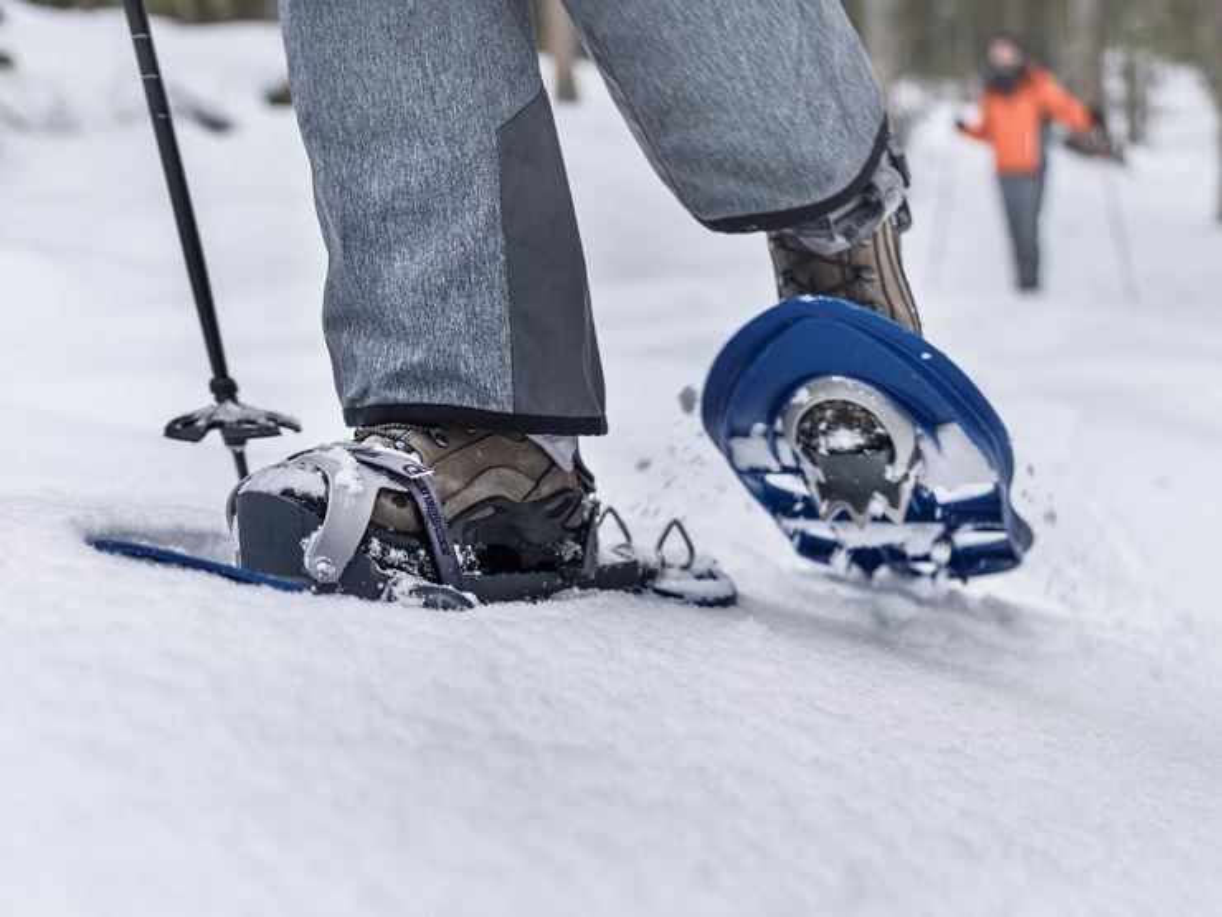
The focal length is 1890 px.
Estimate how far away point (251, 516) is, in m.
1.378
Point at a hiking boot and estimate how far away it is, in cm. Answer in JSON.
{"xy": [412, 488], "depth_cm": 138.9}
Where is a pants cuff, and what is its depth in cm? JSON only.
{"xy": [473, 418], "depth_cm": 143.7}
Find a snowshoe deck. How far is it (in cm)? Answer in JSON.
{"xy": [471, 589], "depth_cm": 143.7}
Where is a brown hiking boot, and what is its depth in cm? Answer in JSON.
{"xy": [849, 273], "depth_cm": 167.5}
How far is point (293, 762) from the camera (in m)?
1.047
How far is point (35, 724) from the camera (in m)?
1.044
